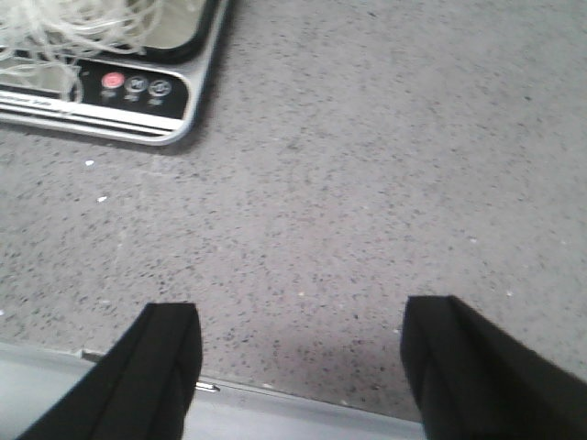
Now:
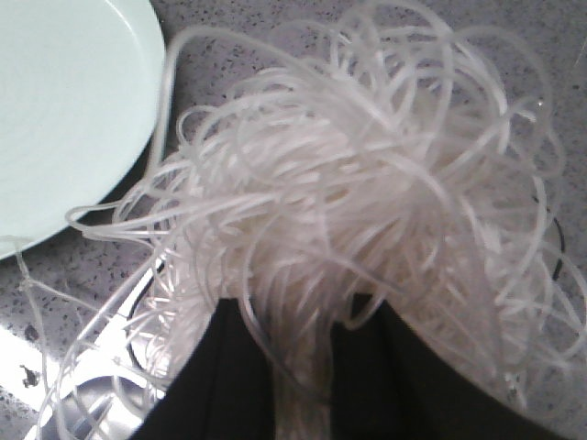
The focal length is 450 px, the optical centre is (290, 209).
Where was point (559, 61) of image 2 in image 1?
out of view
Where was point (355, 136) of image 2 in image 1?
out of view
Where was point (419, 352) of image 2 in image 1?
on the gripper
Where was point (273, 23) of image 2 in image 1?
out of view
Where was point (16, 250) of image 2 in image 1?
out of view
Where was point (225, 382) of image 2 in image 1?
on the gripper
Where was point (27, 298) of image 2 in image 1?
out of view
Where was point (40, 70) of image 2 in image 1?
out of view
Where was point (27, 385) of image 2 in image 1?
out of view
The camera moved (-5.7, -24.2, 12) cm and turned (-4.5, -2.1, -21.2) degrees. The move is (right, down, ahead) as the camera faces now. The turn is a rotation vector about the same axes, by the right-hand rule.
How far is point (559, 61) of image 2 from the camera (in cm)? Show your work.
In image 1: out of view, so can't triangulate
Depth ≈ 27.2 cm
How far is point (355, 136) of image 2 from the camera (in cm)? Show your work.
In image 1: out of view, so can't triangulate
Depth ≈ 12.7 cm
